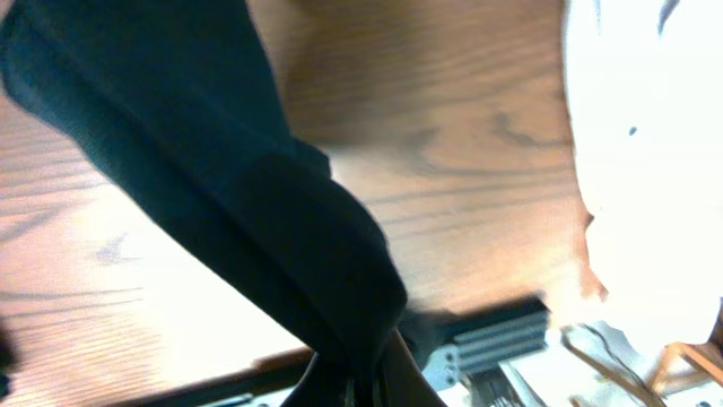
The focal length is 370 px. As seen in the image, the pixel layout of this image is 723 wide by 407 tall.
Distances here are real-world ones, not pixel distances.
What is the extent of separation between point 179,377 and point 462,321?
0.916 feet

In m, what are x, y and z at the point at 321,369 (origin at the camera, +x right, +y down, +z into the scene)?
(-0.006, 0.029, 0.063)

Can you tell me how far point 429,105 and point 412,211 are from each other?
8.8 cm

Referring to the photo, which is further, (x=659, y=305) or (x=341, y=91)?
(x=659, y=305)

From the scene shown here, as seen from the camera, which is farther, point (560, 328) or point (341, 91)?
point (560, 328)

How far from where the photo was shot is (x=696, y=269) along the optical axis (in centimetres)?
35.4

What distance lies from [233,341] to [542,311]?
30.3 centimetres

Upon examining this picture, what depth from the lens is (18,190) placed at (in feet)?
0.786

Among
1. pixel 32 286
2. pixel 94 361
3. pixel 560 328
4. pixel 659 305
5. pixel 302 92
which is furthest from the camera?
pixel 560 328

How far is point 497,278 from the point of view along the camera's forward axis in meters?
0.359

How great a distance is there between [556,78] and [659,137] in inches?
4.00

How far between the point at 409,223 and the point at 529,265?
0.465ft

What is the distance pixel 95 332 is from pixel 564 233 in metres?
0.425

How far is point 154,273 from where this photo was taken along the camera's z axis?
0.936ft

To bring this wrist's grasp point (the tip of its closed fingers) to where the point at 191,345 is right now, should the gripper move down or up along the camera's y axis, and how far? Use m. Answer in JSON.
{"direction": "down", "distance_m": 0.093}

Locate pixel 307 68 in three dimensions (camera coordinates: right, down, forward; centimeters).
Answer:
(-3.3, -8.8, 24.0)

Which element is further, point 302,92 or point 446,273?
point 446,273

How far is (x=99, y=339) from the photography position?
30.3 cm

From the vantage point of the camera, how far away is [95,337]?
0.988 ft

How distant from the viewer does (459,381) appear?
37.1 centimetres

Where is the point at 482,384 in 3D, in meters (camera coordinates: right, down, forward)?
(0.132, 0.194, 0.386)

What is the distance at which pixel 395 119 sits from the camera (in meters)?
0.267

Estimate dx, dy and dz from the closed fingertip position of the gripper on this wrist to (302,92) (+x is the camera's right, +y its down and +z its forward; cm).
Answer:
(-3.7, -10.9, 15.2)

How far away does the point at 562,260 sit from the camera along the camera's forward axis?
1.201 feet

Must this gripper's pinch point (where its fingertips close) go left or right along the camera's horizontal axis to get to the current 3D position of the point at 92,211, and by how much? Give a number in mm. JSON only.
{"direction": "left", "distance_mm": 187}

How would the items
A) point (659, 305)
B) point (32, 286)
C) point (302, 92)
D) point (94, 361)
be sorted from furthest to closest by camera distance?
point (659, 305)
point (94, 361)
point (32, 286)
point (302, 92)

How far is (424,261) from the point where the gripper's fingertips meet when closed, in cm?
24.5
